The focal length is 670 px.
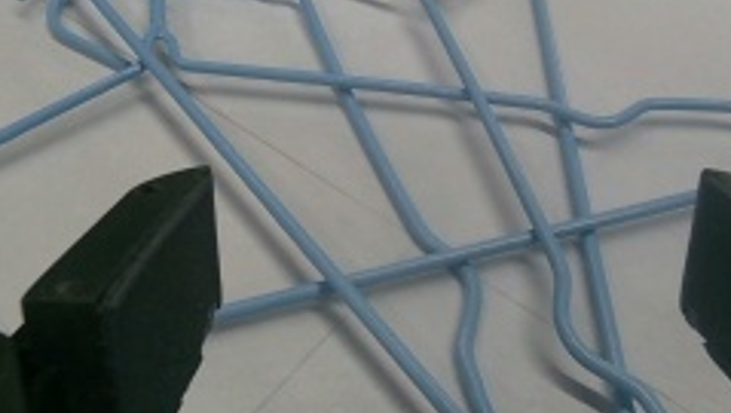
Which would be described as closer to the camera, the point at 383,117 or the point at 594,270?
the point at 594,270

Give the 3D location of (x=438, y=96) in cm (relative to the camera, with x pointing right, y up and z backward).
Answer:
(2.6, 3.9, -23.3)

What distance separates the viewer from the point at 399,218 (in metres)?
0.20

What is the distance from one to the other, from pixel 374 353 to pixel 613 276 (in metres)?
0.07

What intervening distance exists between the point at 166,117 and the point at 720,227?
188mm

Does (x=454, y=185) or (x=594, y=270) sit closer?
(x=594, y=270)

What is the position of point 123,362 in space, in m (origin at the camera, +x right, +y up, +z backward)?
(-0.025, -0.016, -0.070)

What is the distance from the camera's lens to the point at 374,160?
21.6cm

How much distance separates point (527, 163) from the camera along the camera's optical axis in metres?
0.22

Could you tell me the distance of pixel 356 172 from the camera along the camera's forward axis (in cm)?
21.5

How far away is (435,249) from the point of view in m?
0.20

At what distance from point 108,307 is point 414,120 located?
0.561ft

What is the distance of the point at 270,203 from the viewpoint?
0.20 m

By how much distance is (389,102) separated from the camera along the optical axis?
0.23 meters

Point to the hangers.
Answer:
(432,117)

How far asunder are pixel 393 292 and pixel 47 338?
0.13 meters

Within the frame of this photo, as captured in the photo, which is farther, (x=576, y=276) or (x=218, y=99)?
(x=218, y=99)

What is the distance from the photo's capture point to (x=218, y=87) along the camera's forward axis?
240 millimetres
